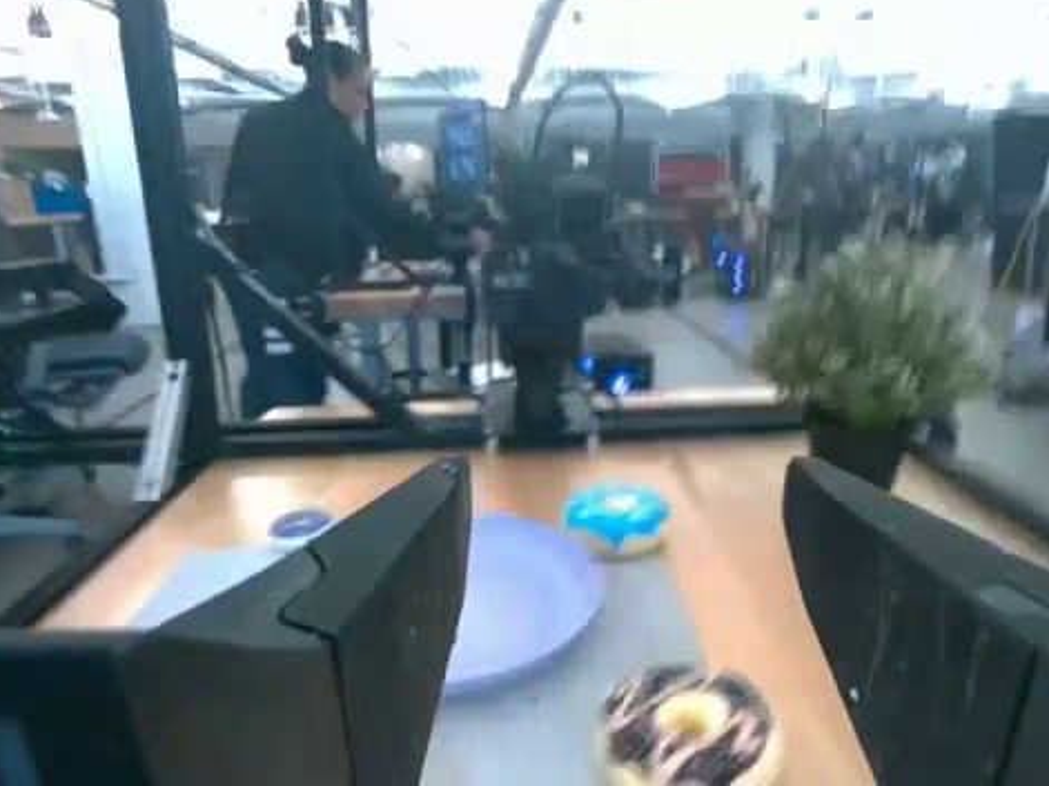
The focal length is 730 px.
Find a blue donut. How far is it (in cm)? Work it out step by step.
Location: (618, 519)
Edge pixels: (564, 518), (667, 518)
Apparent size = 667 - 564 = 103 px
True size ≈ 7.9 cm
Depth = focal length * true size / apparent size = 730 * 7.9 / 103 = 56.0 cm
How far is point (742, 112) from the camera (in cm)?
434.8
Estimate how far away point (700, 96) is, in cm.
437.7
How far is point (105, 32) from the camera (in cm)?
376.6
